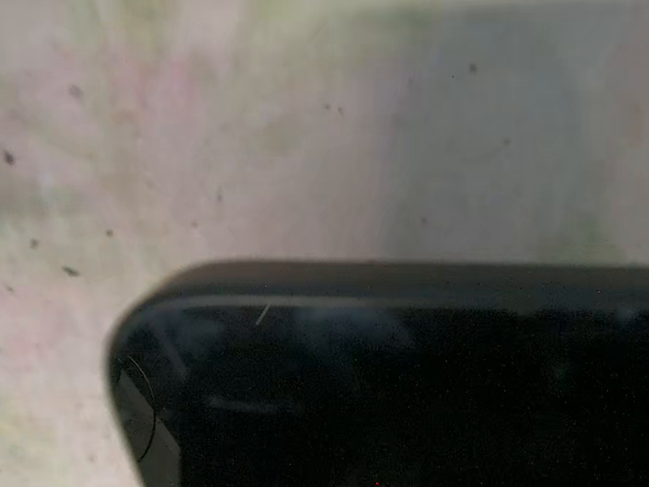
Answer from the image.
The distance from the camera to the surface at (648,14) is 7.6 cm.
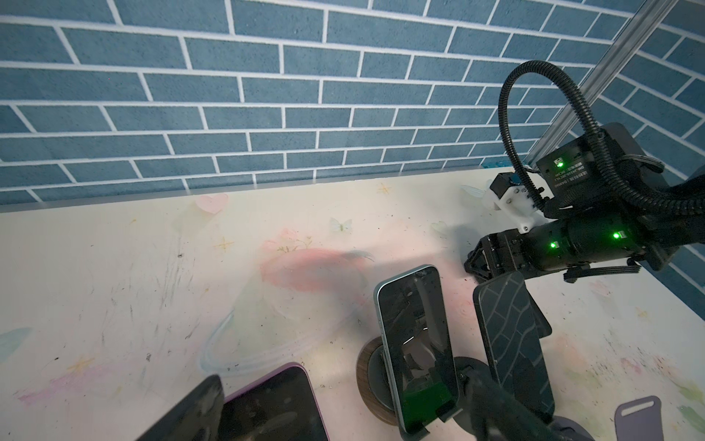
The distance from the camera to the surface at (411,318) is 23.4 cm.
